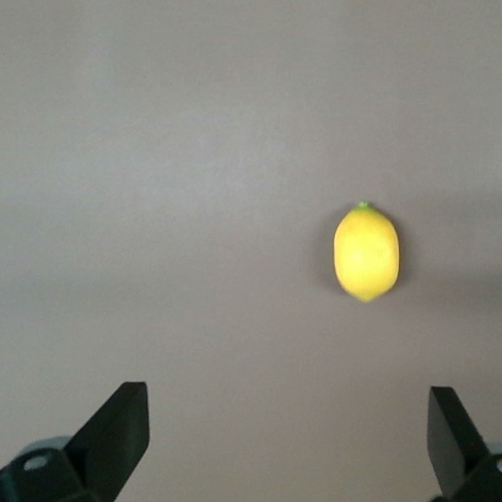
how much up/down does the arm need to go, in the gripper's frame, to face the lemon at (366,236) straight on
Up 3.2 cm
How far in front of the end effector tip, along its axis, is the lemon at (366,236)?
27.7 cm
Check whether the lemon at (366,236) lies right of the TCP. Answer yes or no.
Yes
